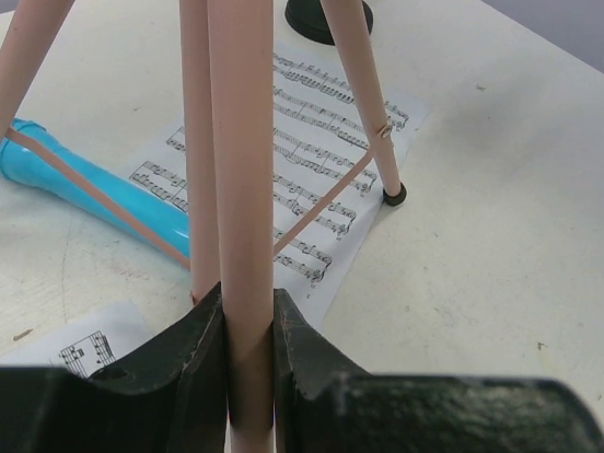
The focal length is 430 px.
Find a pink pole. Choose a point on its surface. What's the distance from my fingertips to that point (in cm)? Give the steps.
Where the fingertips would meet: at (252, 295), depth ~ 14.9 cm
Pink pole: at (241, 27), depth ~ 8.3 cm
Forward = object depth - fingertip depth = 8.3 - 14.9 = -6.6 cm
Right of the fingertips ~ 0.0 cm
Down from the fingertips ~ -5.9 cm
Distance = sqrt(forward**2 + right**2 + down**2) = sqrt((-6.6)**2 + 0.0**2 + (-5.9)**2) = 8.9 cm
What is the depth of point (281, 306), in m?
0.12
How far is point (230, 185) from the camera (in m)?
0.10
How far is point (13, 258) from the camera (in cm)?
31.0
